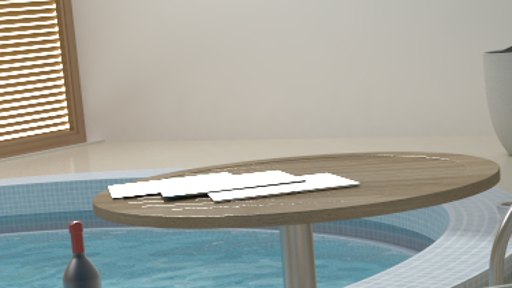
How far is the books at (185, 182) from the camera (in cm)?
217.1
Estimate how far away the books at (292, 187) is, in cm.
202.7
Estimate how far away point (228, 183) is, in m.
2.092
